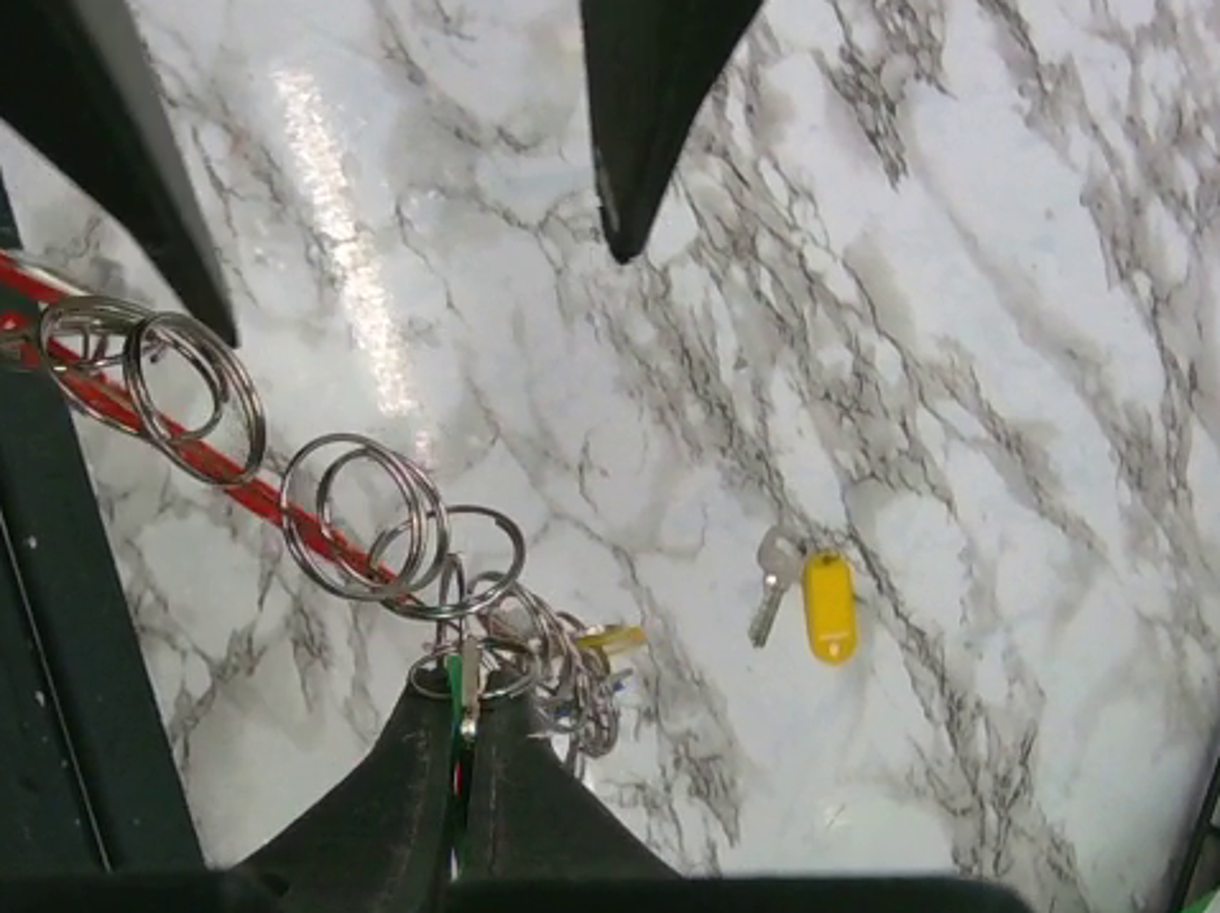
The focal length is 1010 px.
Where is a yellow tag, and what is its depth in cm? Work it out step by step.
Position in the image: (828, 585)
Endpoints: (825, 554), (834, 661)
Size in the image = √((834 − 825)² + (661 − 554)²) = 107 px
Physical size ≈ 4.7 cm
Depth = focal length × physical size / size in the image = 1010 × 4.7 / 107 = 44.4 cm
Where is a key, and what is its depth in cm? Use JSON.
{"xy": [777, 559], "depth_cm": 43.9}
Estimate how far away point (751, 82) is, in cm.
45.3
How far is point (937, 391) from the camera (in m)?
0.460
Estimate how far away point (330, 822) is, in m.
0.090
